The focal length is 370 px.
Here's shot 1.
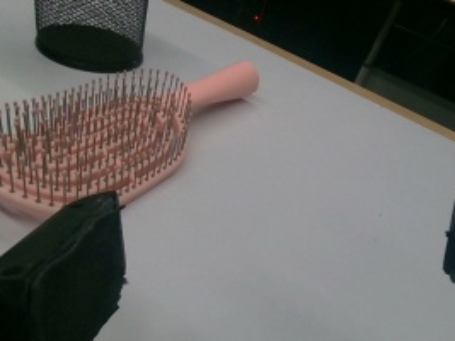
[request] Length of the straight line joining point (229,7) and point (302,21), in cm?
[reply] ~38.4 centimeters
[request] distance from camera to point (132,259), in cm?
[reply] It's roughly 16.6 centimeters from the lens.
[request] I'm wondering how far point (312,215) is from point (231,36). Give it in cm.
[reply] I get 31.3 centimeters.
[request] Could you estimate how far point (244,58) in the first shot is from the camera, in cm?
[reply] About 41.5 centimeters.
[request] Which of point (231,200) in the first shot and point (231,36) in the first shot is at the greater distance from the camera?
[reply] My answer is point (231,36) in the first shot.
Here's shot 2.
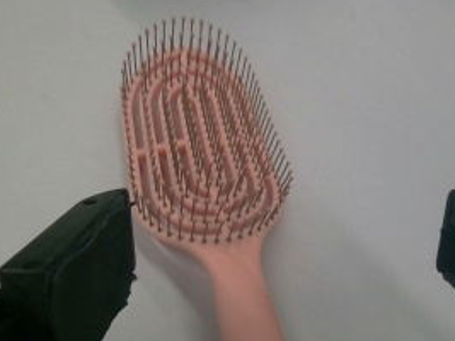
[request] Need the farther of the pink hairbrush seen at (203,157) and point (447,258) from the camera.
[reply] The pink hairbrush seen at (203,157) is more distant.
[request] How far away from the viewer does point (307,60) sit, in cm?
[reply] The depth is 25.1 centimeters.
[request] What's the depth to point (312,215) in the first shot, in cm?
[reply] 22.2 centimeters, roughly.
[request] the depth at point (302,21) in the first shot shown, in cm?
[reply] About 179.1 centimeters from the camera.
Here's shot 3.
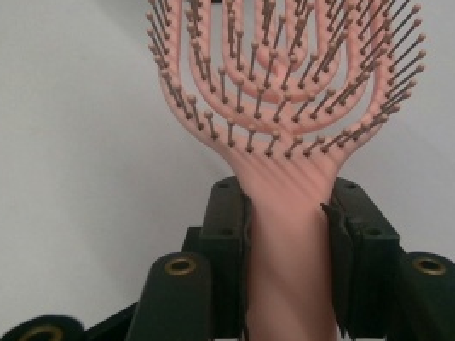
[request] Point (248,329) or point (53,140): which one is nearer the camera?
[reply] Point (248,329) is nearer the lens.
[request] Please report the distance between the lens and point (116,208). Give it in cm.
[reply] Close to 16.9 centimeters.
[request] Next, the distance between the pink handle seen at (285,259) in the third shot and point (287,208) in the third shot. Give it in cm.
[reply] About 1.2 centimeters, straight-line.
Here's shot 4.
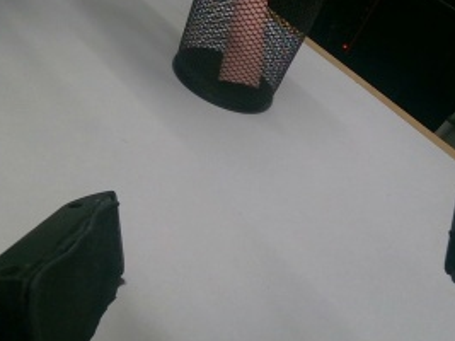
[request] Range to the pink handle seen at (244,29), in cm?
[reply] 23.7 centimeters.
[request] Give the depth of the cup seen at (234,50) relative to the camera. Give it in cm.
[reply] 24.6 centimeters from the camera.
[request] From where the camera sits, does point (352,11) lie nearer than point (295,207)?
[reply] Nope.
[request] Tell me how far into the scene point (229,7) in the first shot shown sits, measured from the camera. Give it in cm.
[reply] The camera is 190.1 centimeters from point (229,7) in the first shot shown.
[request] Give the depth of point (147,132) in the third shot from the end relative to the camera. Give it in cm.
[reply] 18.8 centimeters, roughly.
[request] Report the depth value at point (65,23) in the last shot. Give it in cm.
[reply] Looks like 27.3 centimeters.
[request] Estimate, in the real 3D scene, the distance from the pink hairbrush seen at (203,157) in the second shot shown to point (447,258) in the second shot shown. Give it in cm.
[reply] 12.0 centimeters
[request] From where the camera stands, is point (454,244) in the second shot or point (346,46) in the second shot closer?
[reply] Point (454,244) in the second shot, by the look of it.
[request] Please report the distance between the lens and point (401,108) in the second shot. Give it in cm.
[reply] It's roughly 23.8 centimeters from the lens.
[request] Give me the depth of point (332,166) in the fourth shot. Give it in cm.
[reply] Somewhere near 26.8 centimeters.
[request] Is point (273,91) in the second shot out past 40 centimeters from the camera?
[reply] Nope.
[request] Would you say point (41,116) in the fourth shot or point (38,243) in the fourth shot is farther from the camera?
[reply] I'd go with point (41,116) in the fourth shot.
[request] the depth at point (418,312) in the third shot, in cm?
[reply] I'd say 5.8 centimeters.
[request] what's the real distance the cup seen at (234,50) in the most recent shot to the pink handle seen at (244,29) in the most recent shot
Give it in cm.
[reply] Estimated: 1.5 centimeters.
